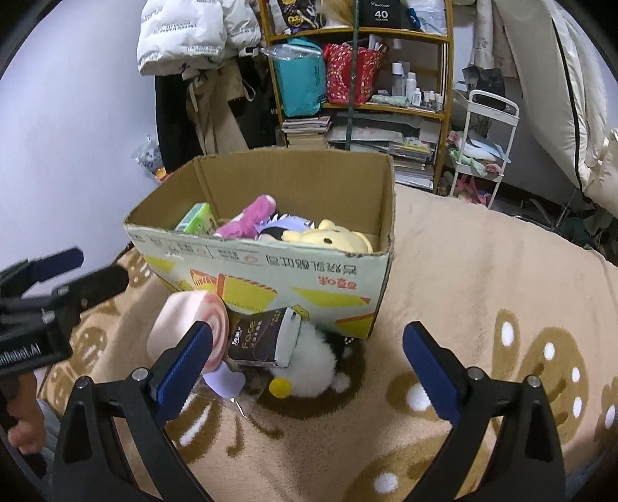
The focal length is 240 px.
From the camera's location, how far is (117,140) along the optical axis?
70.4 cm

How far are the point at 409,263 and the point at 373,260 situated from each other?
0.157 metres

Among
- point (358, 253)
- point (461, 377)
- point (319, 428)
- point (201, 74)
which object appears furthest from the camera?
point (201, 74)

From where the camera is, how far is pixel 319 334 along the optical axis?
181mm

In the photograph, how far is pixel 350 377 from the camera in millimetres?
185

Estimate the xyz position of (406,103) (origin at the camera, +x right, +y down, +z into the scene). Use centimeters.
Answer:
(38.1, -58.7, 72.1)

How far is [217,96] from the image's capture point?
761 mm

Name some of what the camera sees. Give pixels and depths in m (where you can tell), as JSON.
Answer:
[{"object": "cardboard box", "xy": [270, 270], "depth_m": 0.157}, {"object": "white fluffy plush", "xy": [313, 363], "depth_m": 0.166}, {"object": "blanket", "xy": [483, 270], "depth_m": 0.238}, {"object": "pink swirl roll cushion", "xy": [185, 326]}]

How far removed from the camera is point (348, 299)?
16.0 centimetres

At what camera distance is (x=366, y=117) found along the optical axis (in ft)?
2.696

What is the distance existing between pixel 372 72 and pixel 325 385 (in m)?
0.949

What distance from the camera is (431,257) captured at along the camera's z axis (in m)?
0.263

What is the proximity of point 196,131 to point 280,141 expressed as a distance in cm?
37.4

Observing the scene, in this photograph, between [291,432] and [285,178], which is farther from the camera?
[285,178]

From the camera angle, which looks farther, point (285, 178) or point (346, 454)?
point (285, 178)

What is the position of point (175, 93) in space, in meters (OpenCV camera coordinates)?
(-0.508, -0.627, 0.650)

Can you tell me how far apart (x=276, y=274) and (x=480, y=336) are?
212 mm

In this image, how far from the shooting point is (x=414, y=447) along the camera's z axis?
13.5 centimetres
